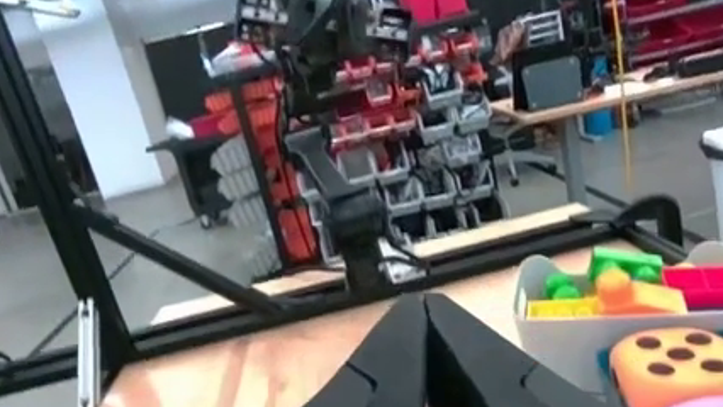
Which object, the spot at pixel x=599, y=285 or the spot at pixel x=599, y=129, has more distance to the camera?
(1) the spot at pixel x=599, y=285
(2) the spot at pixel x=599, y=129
2
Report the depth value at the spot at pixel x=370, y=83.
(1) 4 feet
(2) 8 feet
2
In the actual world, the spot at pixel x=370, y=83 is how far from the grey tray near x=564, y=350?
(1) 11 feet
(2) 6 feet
2
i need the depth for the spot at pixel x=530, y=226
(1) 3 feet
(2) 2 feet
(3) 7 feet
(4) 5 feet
1
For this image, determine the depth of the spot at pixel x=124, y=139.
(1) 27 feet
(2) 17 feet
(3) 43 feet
2
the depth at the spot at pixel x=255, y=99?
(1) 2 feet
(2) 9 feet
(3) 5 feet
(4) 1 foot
2
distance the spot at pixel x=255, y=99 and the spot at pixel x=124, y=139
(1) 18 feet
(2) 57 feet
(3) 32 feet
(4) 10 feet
4
